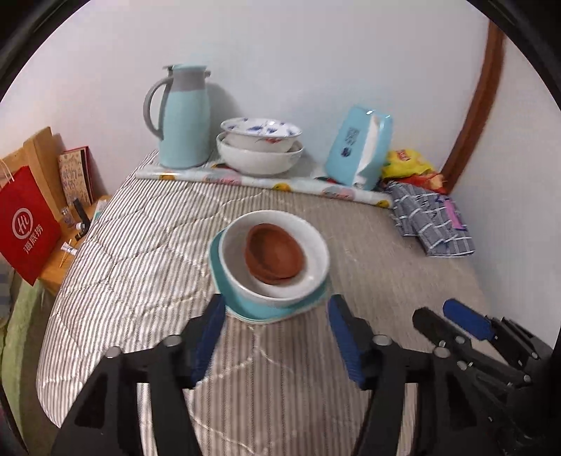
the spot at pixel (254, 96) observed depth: 45.2 cm
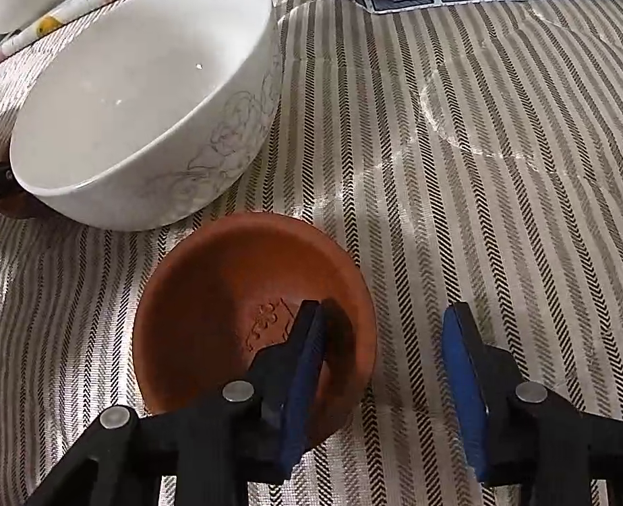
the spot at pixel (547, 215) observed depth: 13.0 cm
